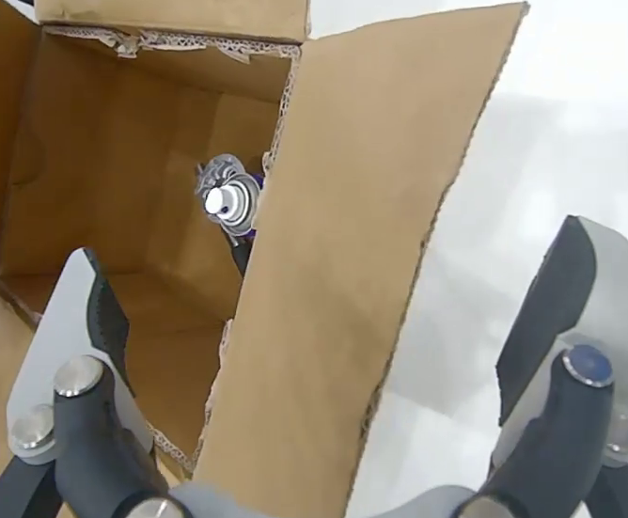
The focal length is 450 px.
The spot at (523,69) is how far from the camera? 293 mm
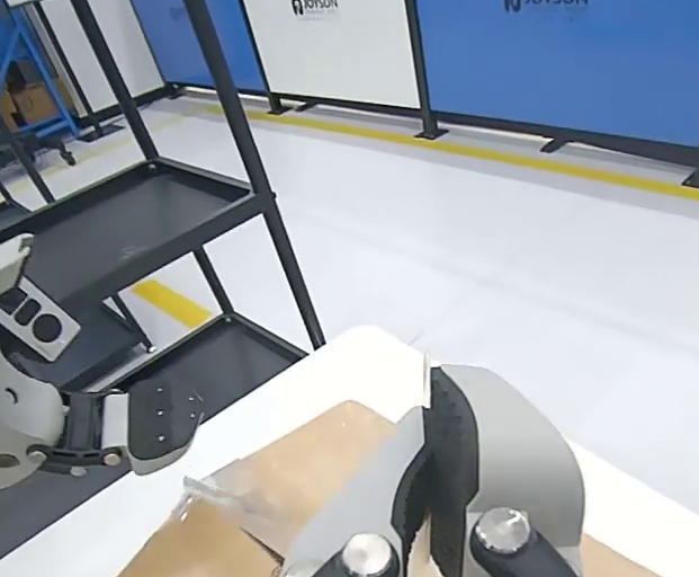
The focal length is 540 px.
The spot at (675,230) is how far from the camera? 1764 mm
